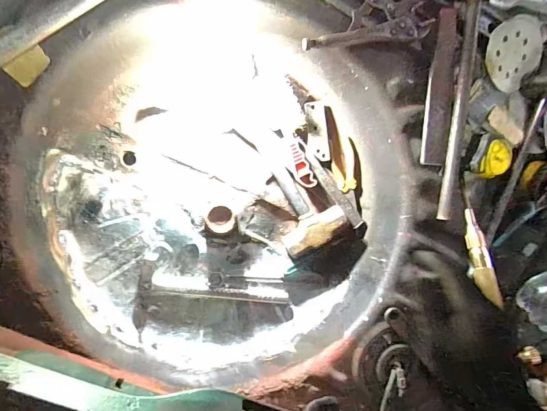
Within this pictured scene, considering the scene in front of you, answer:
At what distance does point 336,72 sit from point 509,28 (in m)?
0.29

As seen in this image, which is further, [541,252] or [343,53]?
[541,252]

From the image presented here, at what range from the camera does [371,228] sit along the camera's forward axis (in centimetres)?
70.8

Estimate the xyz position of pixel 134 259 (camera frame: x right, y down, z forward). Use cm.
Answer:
(-25.6, 9.8, 62.4)

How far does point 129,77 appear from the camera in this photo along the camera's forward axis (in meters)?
0.61

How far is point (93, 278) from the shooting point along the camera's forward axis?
1.958 ft

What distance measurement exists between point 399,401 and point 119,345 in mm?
496

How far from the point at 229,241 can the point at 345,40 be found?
1.302 feet

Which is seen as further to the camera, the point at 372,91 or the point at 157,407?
the point at 372,91

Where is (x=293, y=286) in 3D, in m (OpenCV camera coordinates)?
(0.040, 0.168, 0.715)

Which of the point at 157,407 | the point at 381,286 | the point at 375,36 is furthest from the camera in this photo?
the point at 381,286

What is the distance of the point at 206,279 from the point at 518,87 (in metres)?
0.66

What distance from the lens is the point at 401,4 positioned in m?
0.57

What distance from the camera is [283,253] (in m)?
0.70

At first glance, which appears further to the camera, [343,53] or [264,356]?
[264,356]

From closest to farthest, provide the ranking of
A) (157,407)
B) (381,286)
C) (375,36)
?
(157,407) < (375,36) < (381,286)

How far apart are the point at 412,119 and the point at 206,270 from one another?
46.1 cm

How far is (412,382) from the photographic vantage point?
62.7 cm

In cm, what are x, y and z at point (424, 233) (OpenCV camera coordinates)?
(26.7, 5.0, 62.5)

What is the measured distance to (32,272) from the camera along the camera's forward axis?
483mm

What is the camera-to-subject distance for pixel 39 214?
52.5cm

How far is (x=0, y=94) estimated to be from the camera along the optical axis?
0.44 m

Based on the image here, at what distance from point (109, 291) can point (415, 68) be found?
0.66m
